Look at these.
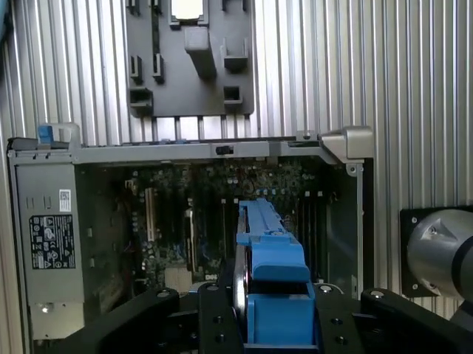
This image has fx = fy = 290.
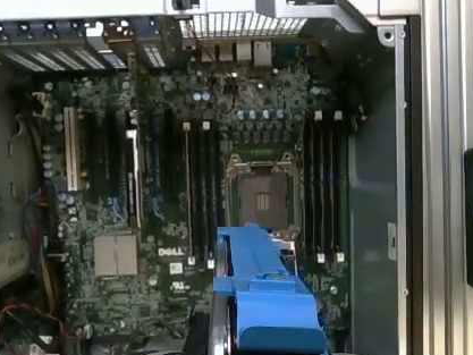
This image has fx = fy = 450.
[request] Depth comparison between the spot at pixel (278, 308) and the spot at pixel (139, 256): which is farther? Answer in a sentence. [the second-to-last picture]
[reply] The spot at pixel (139, 256) is farther.
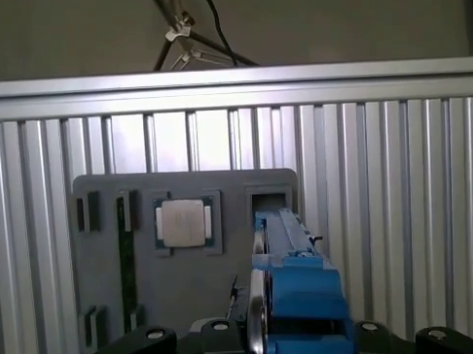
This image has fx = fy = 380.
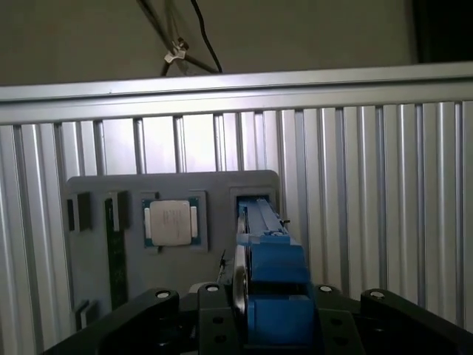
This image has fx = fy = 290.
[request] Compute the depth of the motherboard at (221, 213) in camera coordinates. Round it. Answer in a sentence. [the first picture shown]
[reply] I'd say 0.48 metres.
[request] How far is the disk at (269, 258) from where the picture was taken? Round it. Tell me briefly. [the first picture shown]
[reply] Roughly 0.10 metres from the viewpoint.
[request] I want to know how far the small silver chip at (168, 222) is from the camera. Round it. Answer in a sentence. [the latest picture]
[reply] I'd say 0.27 metres.
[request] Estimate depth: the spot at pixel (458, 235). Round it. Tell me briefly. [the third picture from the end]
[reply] 0.52 metres, roughly.
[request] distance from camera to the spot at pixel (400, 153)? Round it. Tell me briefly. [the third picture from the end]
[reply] 0.33 metres or so.
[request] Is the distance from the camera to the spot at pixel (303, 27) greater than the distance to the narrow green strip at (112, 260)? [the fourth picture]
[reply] Yep
